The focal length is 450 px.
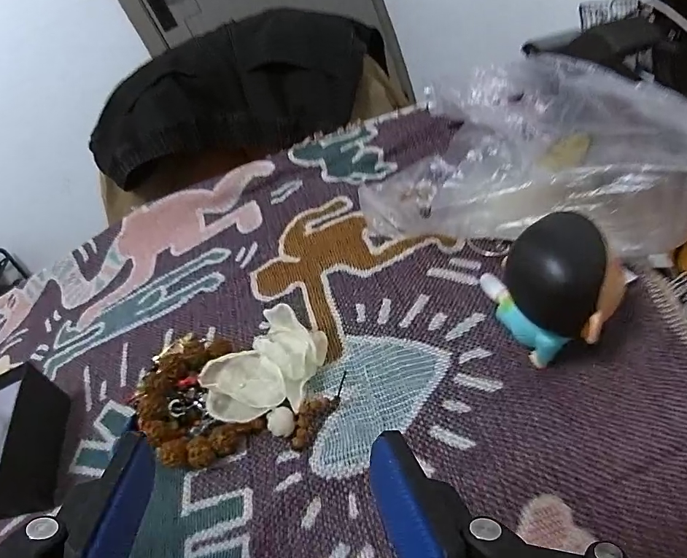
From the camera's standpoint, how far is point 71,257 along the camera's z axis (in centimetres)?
51.0

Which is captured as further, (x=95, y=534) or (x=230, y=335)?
(x=230, y=335)

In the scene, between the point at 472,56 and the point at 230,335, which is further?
the point at 472,56

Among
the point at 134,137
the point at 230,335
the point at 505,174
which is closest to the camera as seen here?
the point at 505,174

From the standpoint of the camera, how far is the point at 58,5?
1161mm

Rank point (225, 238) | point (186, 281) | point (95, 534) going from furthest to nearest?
point (225, 238) > point (186, 281) > point (95, 534)

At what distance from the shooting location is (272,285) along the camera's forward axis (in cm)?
37.3

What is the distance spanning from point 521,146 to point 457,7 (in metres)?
1.06

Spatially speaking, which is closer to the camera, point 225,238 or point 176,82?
point 225,238

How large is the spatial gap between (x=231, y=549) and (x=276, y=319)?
0.16m

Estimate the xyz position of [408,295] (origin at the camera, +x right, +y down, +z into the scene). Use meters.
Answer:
(0.047, 0.011, 0.322)

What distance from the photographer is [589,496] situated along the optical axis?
18.2 cm

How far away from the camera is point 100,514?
7.0 cm

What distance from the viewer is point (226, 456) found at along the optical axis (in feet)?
0.86

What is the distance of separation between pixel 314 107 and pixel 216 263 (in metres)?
0.32

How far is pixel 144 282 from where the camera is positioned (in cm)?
44.2

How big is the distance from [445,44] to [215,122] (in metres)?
0.96

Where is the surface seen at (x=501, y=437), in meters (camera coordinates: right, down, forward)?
(0.088, 0.082, 0.222)

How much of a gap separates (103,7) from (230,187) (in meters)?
1.34

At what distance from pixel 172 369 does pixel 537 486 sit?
23.6 centimetres

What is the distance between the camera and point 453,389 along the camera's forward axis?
0.838ft

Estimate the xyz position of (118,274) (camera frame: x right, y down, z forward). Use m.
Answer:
(-0.259, -0.009, 0.475)

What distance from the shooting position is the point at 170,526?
0.759ft
